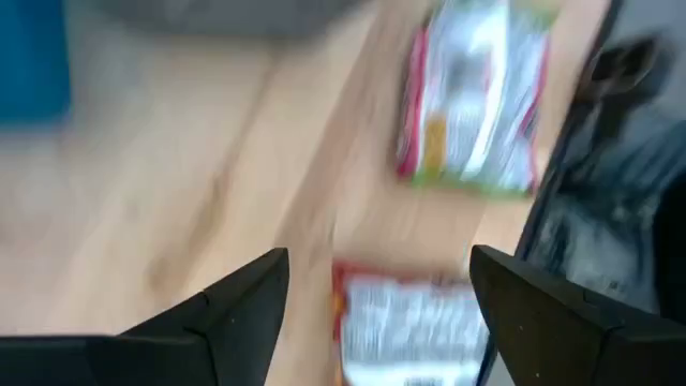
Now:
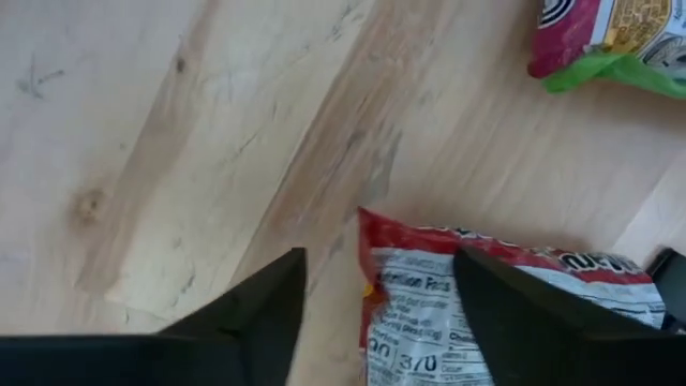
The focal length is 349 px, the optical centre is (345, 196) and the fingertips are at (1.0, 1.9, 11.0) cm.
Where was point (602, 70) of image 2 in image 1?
[428, 180]
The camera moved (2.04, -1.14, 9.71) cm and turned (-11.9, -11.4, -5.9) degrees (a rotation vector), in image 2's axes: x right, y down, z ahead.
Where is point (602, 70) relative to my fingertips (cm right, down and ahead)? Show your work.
Same point in image 1: (428, 180)
Lens distortion: small
With the camera's turn undone = (428, 180) rotated by (11.9, 11.4, 5.9) degrees = (515, 115)
Disparity in x = 515 - 602 = -87 px
Pixels from centre = 515 - 345 = 170 px
Depth = (focal length * move right - pixels from centre * move ahead) / disparity = (349 * 2.04 - 170 * 9.71) / (-87) = (711.96 - 1650.7) / (-87) = -938.74 / (-87) = 10.8 cm
Right of the camera ≈ 8.1 cm
Down from the camera ≈ -4.0 cm
From the fingertips = (right, down, depth) - fingertips = (8.1, -4.0, 10.8) - (1.0, 1.9, 11.0) = (7.1, -5.9, -0.2) cm
Between the fingers? no
